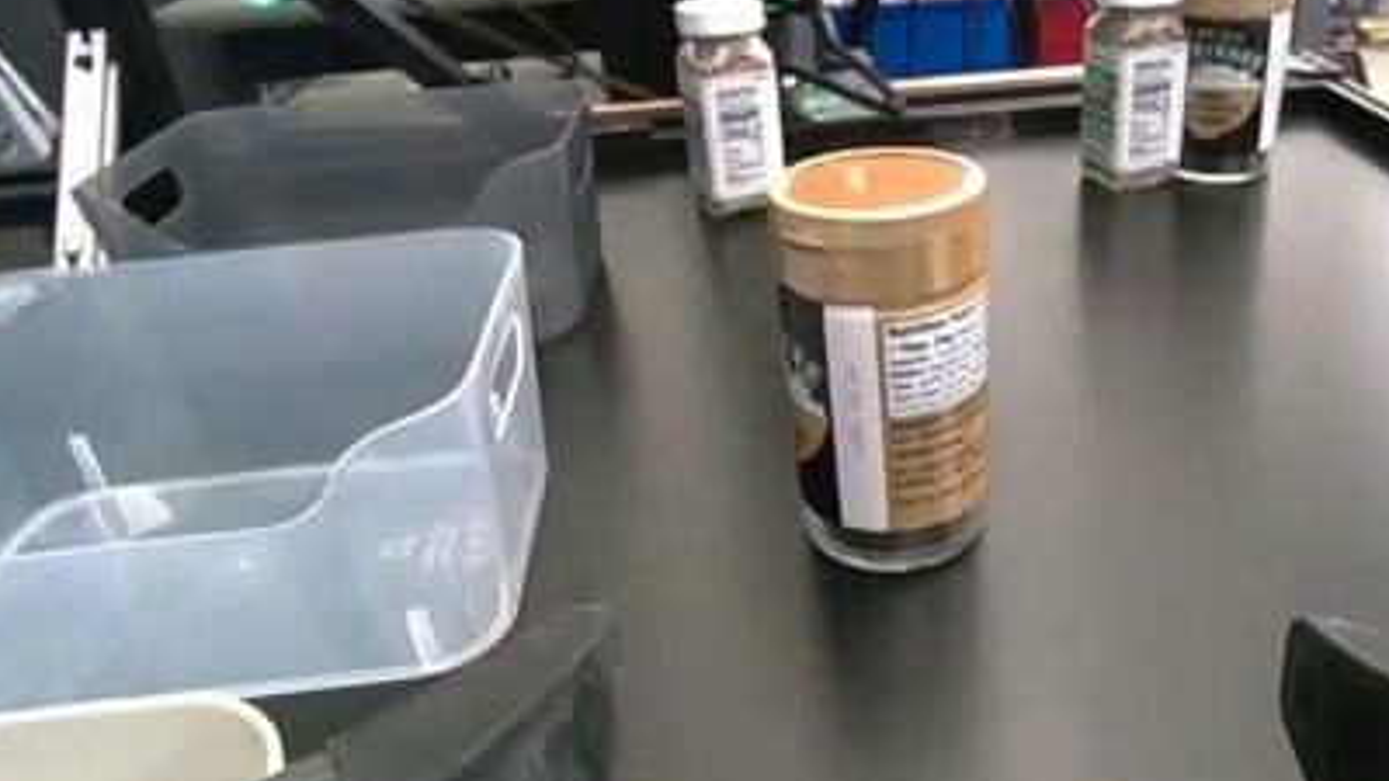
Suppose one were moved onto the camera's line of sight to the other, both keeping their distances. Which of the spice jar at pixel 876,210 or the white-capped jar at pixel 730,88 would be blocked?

The white-capped jar

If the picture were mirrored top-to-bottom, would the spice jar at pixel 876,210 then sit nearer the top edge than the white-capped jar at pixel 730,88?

Yes

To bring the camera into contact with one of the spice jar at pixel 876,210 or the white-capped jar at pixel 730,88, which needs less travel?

The spice jar

